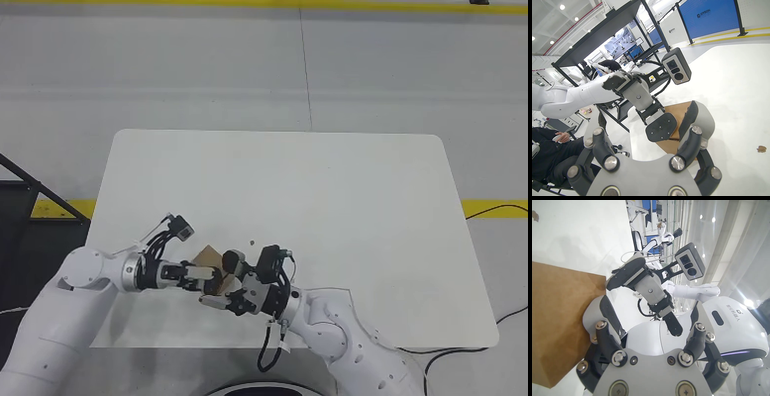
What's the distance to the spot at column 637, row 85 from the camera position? 160 millimeters
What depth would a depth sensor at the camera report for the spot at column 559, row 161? 615 millimeters
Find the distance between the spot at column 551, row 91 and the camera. 290 millimeters
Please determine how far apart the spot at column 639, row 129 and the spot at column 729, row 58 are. 437 millimeters
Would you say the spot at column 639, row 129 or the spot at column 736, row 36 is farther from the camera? The spot at column 736, row 36
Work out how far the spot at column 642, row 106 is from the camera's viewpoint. 179 millimeters
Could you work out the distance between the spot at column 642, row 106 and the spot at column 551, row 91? 342 millimeters
